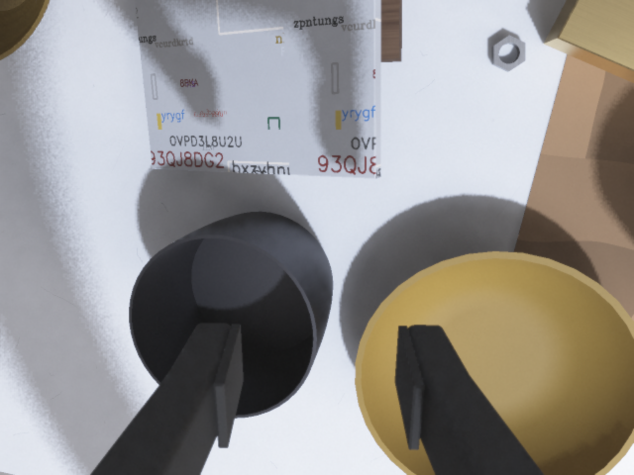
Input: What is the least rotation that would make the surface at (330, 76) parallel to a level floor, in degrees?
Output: 16
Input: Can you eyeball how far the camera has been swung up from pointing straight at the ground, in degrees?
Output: 18
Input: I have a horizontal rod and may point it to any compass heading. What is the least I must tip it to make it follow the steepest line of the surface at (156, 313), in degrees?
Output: 88
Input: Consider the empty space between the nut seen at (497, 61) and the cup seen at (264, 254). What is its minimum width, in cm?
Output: 11.3
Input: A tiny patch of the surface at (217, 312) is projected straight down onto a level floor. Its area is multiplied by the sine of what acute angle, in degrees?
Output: 90
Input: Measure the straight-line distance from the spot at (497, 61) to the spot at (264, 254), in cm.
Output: 14.1
